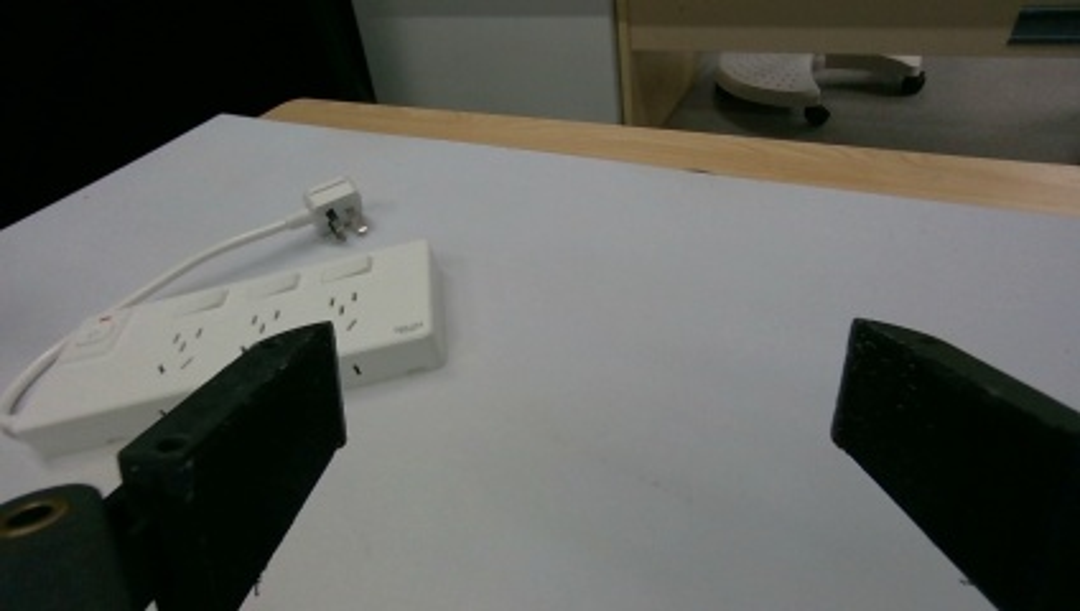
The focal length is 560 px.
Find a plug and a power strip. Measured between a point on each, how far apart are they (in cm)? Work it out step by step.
Plug: pixel (334, 207), depth ≈ 38.4 cm
Power strip: pixel (141, 355), depth ≈ 29.3 cm
Difference in the image plane ≈ 11.8 cm
Depth difference = 38.4 − 29.3 = 9.1 cm
Total distance = √(difference in the image plane² + depth difference²) = √(11.8² + 9.1²) = 14.9 cm
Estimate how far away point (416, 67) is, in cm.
165.3
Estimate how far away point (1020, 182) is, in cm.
36.0
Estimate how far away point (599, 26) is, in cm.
138.7
